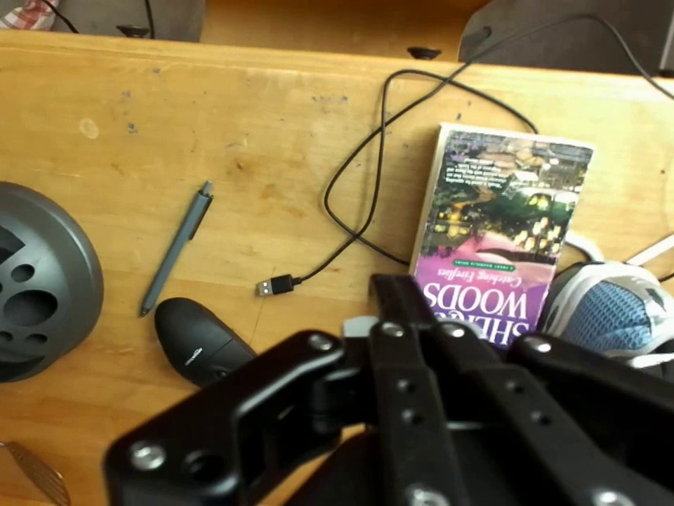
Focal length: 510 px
Prompt: Estimate how far from the lens the dark grey pen at pixel (174,248) is.
[1] 24.5 cm
[2] 73.7 cm
[3] 42.5 cm
[4] 14.1 cm
Response: 3

Prompt: distance from camera to the desk at pixel (53,119)?
[1] 57.7 cm
[2] 28.2 cm
[3] 82.5 cm
[4] 40.3 cm
Response: 4

Prompt: i need the depth for the surface at (615,28)
[1] 418.4 cm
[2] 210.1 cm
[3] 53.0 cm
[4] 105.5 cm
Response: 4

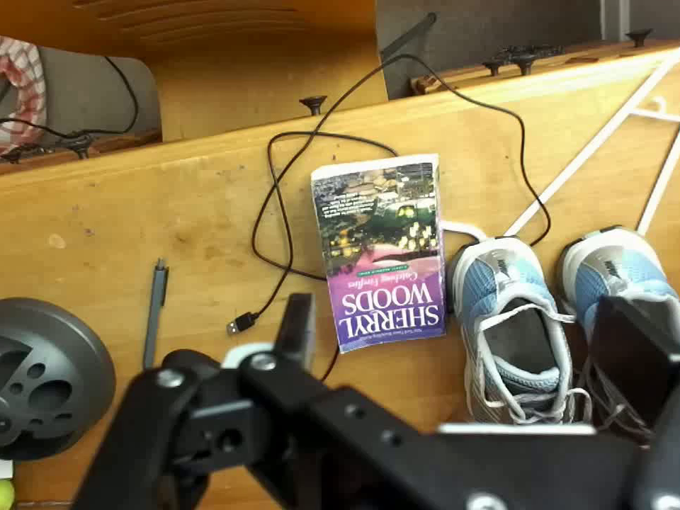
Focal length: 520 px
Prompt: Estimate how far from the lens the surface at (303,469) is.
[1] 9.6 cm
[2] 15.7 cm
Response: 1

Prompt: distance from camera to the USB plug at pixel (242,323)?
[1] 53.4 cm
[2] 149.7 cm
[3] 89.4 cm
[4] 31.9 cm
Response: 1

Prompt: i need the depth for the surface at (274,94)
[1] 17.3 cm
[2] 80.4 cm
[3] 173.0 cm
[4] 37.3 cm
Response: 2

